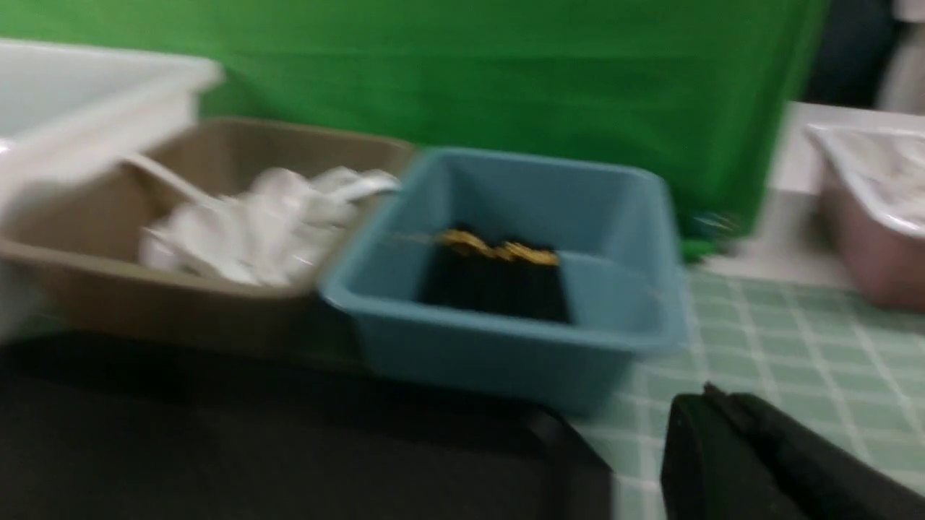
Question: How wide should I open the fingers to get around the blue box?
Answer: roughly 9.0 inches

Question: Need the closer of the blue table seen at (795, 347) and the blue box to the camera.
Answer: the blue box

